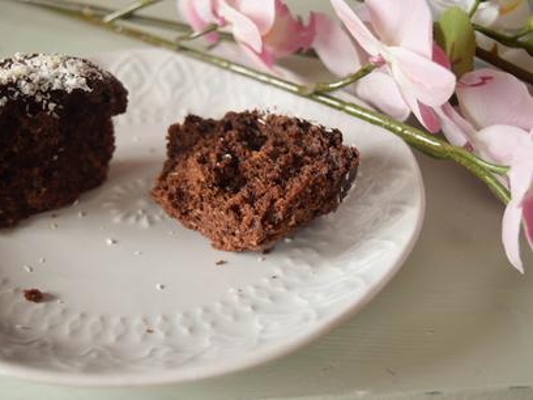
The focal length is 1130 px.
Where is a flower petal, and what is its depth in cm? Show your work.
Location: (512, 234)
Endpoints: (511, 201), (520, 272)
Apparent size = √((520 - 511)² + (272 - 201)²) = 72 px
True size ≈ 2.2 cm
Depth = focal length × true size / apparent size = 1130 × 2.2 / 72 = 34.5 cm
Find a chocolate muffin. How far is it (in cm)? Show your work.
Location: (252, 177)
Endpoints: (156, 184), (357, 169)
Apparent size = √((357 - 156)² + (184 - 169)²) = 202 px
True size ≈ 7.3 cm
Depth = focal length × true size / apparent size = 1130 × 7.3 / 202 = 40.8 cm
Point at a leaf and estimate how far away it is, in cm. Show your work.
Location: (456, 39)
Endpoints: (448, 8), (464, 73)
Apparent size = √((464 - 448)² + (73 - 8)²) = 67 px
True size ≈ 2.4 cm
Depth = focal length × true size / apparent size = 1130 × 2.4 / 67 = 40.5 cm
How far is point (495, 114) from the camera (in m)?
0.394
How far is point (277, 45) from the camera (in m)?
0.462
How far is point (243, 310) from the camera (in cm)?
38.6
